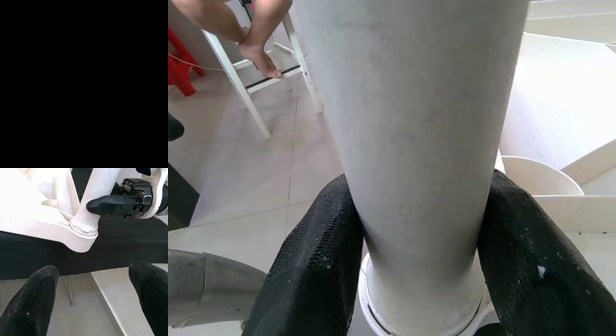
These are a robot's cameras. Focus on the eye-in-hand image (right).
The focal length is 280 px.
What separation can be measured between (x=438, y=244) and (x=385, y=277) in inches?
1.09

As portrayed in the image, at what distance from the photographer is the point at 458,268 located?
0.264 feet

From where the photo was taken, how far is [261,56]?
102.0cm

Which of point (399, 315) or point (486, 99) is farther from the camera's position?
point (399, 315)

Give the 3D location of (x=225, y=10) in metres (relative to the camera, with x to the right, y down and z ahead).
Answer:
(-0.529, -0.481, 0.892)

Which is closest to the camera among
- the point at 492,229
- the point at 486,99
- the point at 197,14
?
the point at 486,99

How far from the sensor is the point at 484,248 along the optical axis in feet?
0.256

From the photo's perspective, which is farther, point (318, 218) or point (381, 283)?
point (381, 283)

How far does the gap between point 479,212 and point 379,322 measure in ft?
0.205

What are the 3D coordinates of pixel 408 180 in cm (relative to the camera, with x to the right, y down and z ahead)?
(0.3, 0.3, 5.5)

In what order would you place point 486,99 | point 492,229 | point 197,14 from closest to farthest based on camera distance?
point 486,99 → point 492,229 → point 197,14

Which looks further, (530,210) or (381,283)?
(381,283)

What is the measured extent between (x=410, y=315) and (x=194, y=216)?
44.36 inches

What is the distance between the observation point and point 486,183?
62mm

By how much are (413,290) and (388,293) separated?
0.035 feet

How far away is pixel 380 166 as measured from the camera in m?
0.055

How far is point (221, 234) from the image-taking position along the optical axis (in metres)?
0.921

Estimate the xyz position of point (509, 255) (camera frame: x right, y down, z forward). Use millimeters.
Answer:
(26, 21, 64)

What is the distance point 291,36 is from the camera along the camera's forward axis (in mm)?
1052

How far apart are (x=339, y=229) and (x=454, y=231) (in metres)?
0.026

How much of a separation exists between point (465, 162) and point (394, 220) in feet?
0.066

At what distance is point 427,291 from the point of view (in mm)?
83

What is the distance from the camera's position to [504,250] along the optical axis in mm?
66
